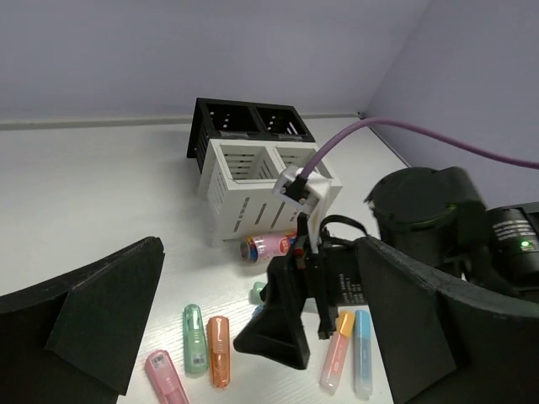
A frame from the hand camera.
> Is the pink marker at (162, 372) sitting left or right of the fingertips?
Left
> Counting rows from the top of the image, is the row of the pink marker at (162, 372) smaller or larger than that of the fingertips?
Larger
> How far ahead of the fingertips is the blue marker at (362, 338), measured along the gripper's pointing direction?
6.8 cm
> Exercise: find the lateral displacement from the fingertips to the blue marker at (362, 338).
13.7 cm right
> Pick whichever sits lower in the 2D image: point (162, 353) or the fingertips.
Point (162, 353)
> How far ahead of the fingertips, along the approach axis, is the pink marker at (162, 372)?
0.5 cm
